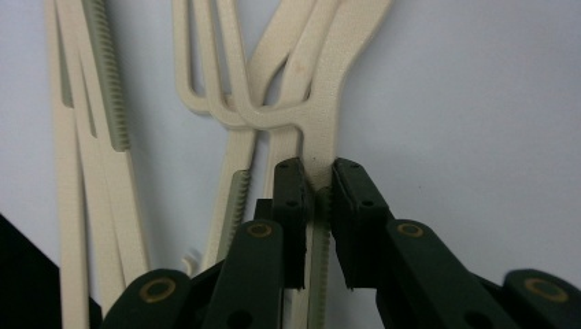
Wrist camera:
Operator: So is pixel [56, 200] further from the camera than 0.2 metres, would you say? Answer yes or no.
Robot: no
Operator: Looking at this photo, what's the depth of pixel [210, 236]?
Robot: 0.122 metres
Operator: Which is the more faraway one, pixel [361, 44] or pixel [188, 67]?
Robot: pixel [188, 67]
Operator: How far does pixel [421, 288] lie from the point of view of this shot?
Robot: 0.050 metres
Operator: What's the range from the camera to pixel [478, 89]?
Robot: 0.108 metres
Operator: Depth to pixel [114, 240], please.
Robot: 0.107 metres
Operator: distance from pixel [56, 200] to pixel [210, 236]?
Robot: 0.074 metres
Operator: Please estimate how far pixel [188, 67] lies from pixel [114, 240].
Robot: 0.071 metres
